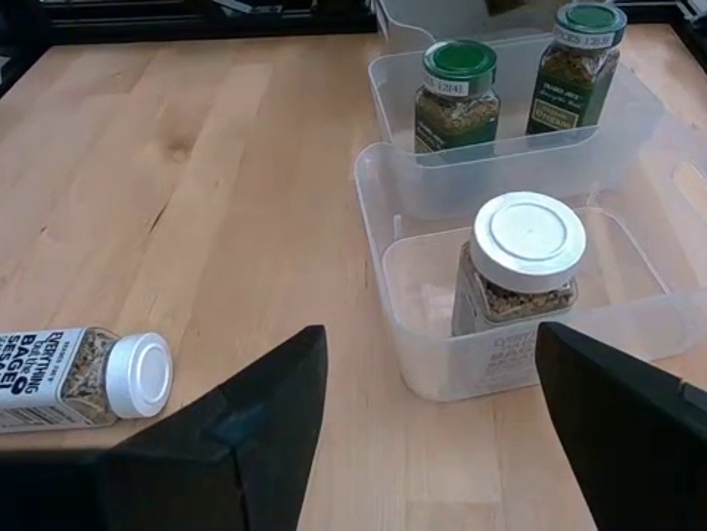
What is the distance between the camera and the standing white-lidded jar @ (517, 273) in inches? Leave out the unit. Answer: 7.2
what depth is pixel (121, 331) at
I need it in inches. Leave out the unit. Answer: 12.6
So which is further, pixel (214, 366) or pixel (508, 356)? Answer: pixel (214, 366)
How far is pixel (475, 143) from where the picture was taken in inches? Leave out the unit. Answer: 12.2
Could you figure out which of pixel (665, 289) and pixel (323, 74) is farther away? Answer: pixel (323, 74)
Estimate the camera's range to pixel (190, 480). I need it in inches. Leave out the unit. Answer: 1.9
